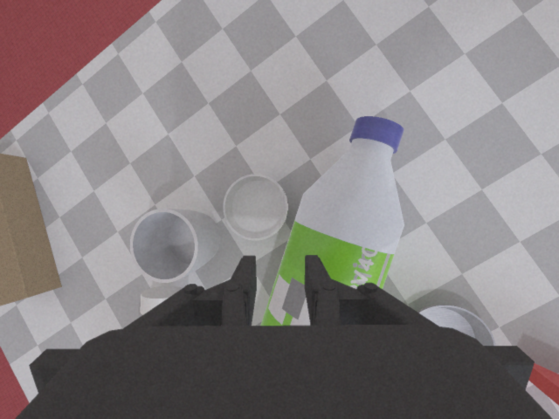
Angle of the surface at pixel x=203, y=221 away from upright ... 4°
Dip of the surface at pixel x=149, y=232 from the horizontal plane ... 88°
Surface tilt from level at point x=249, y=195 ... 0°
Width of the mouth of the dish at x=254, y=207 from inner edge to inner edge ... 5 centimetres
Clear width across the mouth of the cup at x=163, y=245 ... 5 centimetres
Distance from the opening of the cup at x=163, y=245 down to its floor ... 4 centimetres
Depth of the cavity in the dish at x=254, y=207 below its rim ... 1 centimetre
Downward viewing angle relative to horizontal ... 81°
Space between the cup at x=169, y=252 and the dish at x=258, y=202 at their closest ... 1 centimetre
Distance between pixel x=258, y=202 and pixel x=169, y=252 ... 8 centimetres
